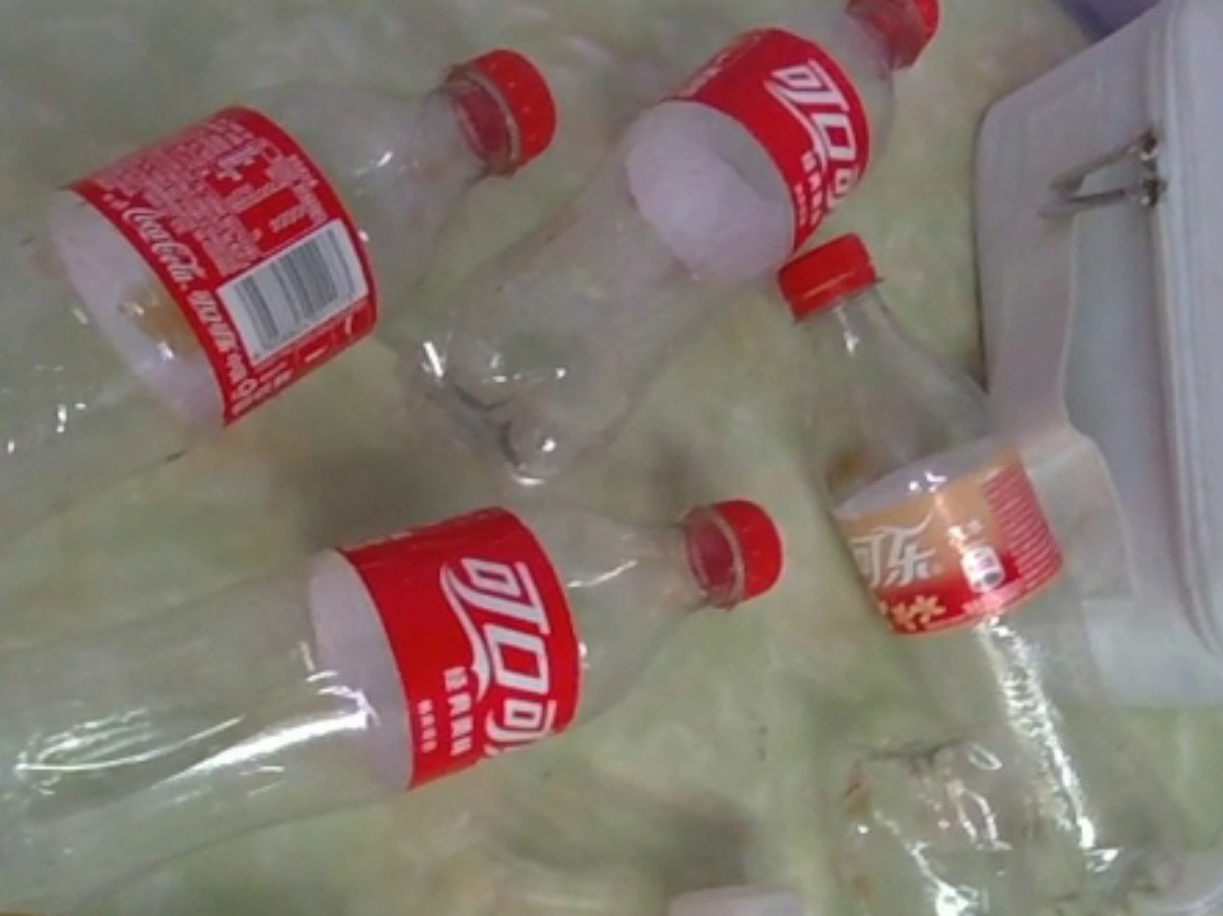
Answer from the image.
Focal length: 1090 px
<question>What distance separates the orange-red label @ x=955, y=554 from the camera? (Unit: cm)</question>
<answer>33.8 centimeters.</answer>
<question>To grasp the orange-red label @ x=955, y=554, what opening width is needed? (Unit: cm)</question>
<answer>5.9 centimeters.</answer>
